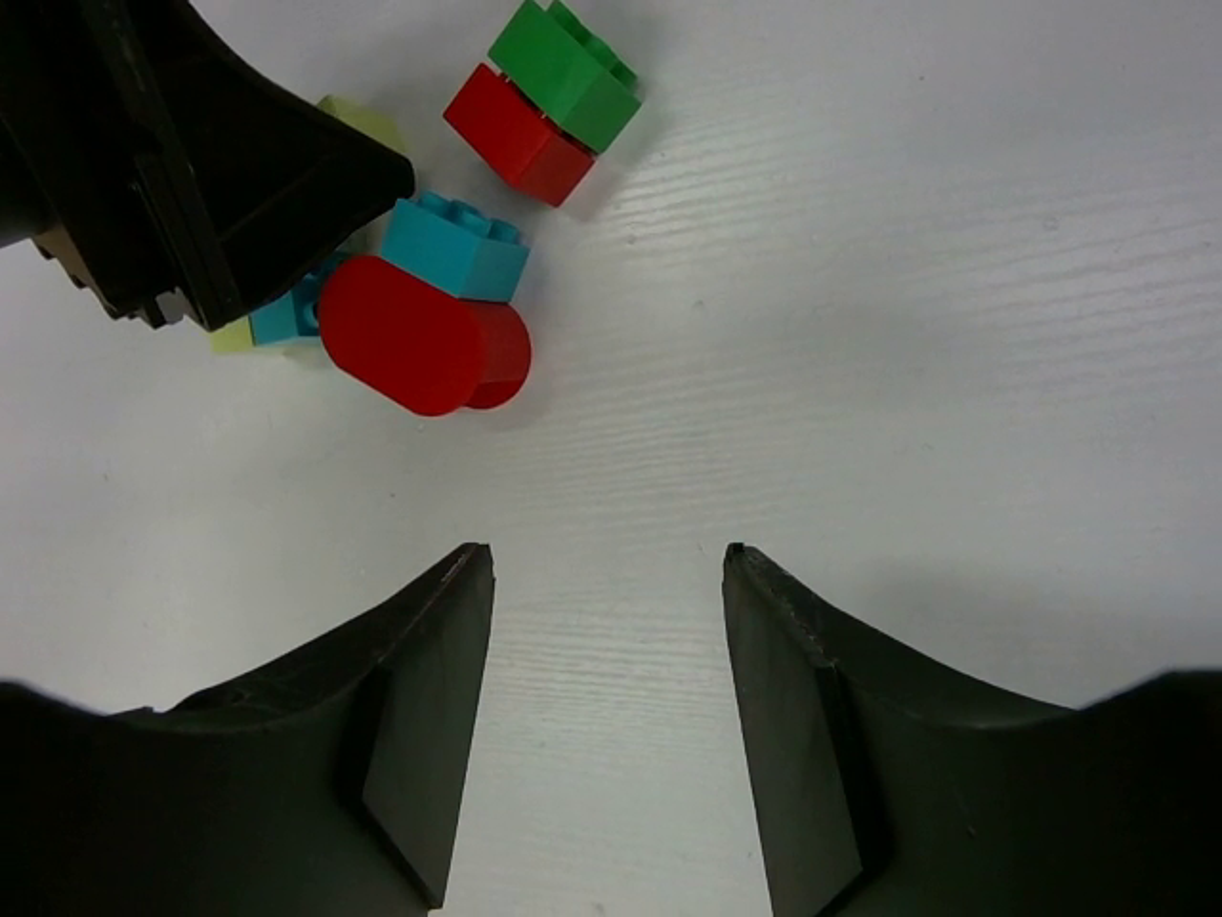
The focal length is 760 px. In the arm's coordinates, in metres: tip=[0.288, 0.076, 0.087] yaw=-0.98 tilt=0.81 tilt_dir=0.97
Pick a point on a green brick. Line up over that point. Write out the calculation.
Green brick: at (548, 56)
Going straight down, the gripper lands at: (713, 490)
Error right in the picture ≈ -0.037 m
Error up in the picture ≈ 0.120 m
Picture right, in the arm's axes = (cos(yaw), sin(yaw)) = (cos(-0.98), sin(-0.98)) = (0.557, -0.830)
Picture up, in the arm's axes = (-sin(yaw), cos(yaw)) = (0.830, 0.557)
Move = error right * picture right + error up * picture up = -0.037 * (0.557, -0.830) + 0.120 * (0.830, 0.557) = (0.079, 0.098) m
New position = tip + move = (0.288, 0.076) + (0.079, 0.098) = (0.367, 0.174) m
Distance to move = sqrt(0.079^2 + 0.098^2) = 0.126 m
Lined up before the move (within 0.02 m)? 0.126 >= 0.02, so no
